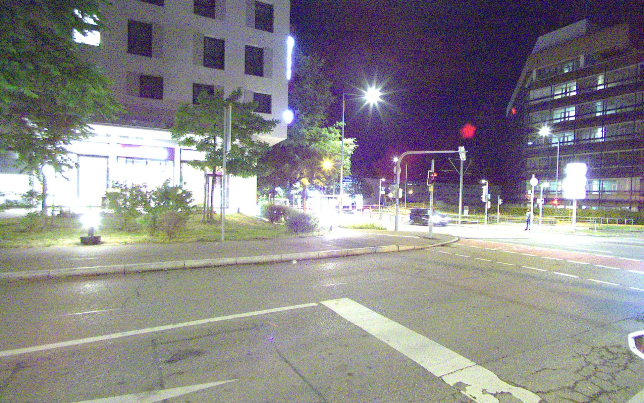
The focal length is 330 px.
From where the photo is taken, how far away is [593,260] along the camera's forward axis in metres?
9.25

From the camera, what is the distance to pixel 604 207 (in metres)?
45.3

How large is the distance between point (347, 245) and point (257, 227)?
4614 millimetres

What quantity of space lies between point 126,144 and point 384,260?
54.8ft

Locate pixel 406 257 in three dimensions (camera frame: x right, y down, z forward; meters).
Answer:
(2.21, 1.38, 8.92)

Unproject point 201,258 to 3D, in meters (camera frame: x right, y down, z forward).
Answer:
(-2.60, 1.11, 6.99)

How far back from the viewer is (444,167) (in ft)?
122

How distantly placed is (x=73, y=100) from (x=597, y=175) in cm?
6311

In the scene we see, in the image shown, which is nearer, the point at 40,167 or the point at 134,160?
the point at 40,167

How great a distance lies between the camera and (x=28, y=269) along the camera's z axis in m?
5.54

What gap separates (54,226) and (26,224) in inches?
39.4

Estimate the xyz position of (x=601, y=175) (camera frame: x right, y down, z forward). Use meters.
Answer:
(41.40, -4.03, 49.29)

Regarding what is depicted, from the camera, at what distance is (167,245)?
26.6 ft

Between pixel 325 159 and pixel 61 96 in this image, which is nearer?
pixel 61 96

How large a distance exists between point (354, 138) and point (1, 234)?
28.1 meters

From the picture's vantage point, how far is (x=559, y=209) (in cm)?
4954

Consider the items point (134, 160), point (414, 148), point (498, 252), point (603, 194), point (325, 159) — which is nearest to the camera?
point (498, 252)

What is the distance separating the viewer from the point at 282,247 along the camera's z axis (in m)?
8.90

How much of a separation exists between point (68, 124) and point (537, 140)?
6581cm

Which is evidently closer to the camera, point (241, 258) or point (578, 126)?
point (241, 258)

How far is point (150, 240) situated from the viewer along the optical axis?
28.2 feet

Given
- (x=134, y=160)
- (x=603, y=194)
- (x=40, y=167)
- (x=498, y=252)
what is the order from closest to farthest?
(x=40, y=167)
(x=498, y=252)
(x=134, y=160)
(x=603, y=194)

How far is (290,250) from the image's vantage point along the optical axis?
27.6 ft
